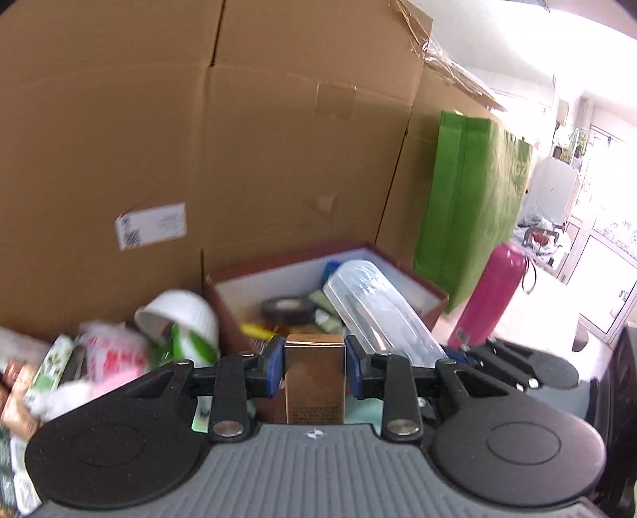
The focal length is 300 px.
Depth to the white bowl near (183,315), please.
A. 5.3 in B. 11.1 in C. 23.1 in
B. 11.1 in

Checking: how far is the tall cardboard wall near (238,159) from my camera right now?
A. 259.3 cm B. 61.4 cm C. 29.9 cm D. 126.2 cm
C. 29.9 cm

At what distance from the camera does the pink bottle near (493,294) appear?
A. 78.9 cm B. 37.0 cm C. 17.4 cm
B. 37.0 cm

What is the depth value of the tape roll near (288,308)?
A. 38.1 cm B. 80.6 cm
A. 38.1 cm

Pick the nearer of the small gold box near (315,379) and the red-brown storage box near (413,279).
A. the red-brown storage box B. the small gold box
B. the small gold box

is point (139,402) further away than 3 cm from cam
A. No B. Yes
B. Yes

